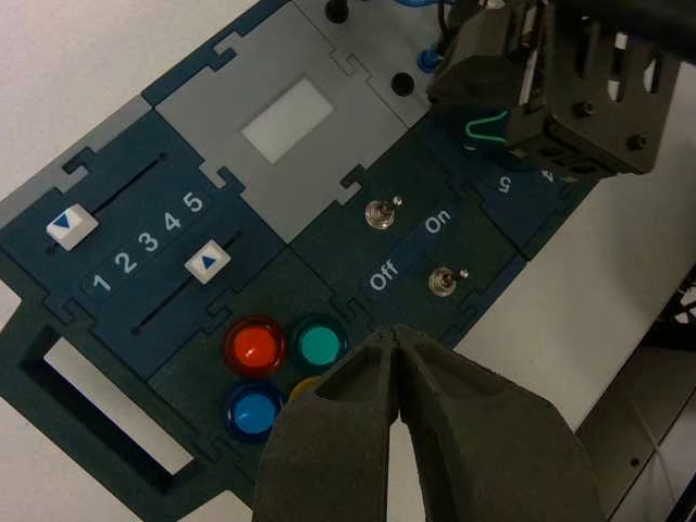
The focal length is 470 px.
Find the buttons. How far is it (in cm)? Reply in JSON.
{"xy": [253, 345], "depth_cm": 24.1}
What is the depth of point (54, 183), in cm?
23.1
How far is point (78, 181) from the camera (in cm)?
23.3
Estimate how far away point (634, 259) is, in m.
0.405
